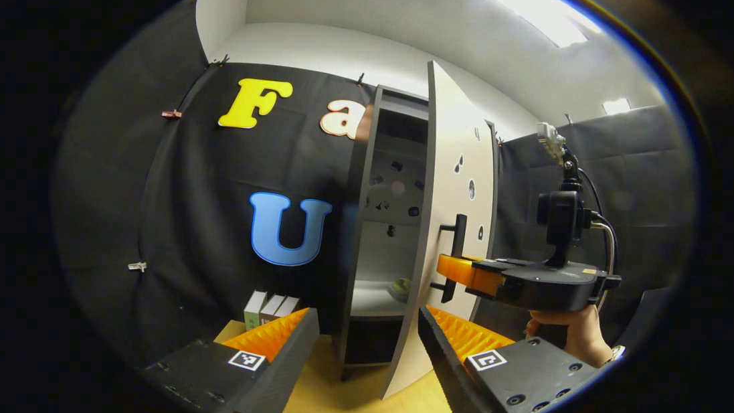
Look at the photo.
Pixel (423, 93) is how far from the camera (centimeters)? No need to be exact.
~114 cm
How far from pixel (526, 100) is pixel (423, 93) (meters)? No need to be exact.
~1.58 m
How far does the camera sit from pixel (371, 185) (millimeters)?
~781 mm
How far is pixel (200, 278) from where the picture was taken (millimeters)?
~630 mm
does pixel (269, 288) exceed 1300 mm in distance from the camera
nope
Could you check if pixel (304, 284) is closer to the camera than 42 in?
yep
